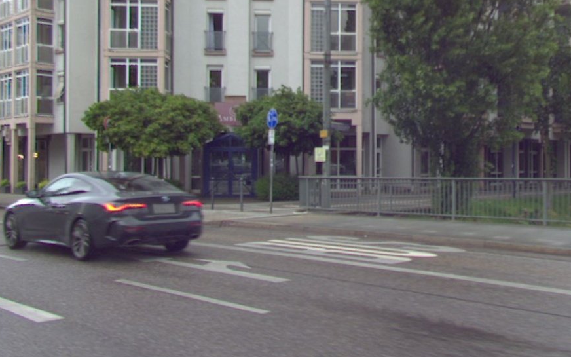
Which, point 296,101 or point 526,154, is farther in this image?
point 526,154

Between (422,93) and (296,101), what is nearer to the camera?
(422,93)

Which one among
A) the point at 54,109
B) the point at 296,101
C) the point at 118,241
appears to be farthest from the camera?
the point at 54,109

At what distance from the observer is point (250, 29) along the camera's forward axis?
33.3 meters

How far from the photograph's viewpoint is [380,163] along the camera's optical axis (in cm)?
3692

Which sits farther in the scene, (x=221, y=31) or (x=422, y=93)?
(x=221, y=31)

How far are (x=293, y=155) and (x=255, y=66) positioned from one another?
23.7 feet

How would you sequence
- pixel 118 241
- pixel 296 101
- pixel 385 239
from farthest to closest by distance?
1. pixel 296 101
2. pixel 385 239
3. pixel 118 241

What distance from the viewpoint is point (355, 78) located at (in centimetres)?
3157

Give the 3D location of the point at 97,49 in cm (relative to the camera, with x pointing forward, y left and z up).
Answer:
(3351, 907, 620)

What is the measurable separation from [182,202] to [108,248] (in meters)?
1.40

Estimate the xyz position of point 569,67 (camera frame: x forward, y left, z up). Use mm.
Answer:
(28099, -12908, 4867)

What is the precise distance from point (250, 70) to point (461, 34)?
15.6m

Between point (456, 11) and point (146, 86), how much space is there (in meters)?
17.6

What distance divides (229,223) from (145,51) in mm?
23562

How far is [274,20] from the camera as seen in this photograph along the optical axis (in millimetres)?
33215

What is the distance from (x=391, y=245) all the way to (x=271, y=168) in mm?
21473

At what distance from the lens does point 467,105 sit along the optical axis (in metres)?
22.3

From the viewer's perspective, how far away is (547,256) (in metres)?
10.4

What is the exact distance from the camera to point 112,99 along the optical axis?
28.9m

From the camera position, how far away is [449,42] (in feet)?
64.3

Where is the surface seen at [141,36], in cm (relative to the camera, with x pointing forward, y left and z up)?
(3235, 677, 664)

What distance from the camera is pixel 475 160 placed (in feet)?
72.6
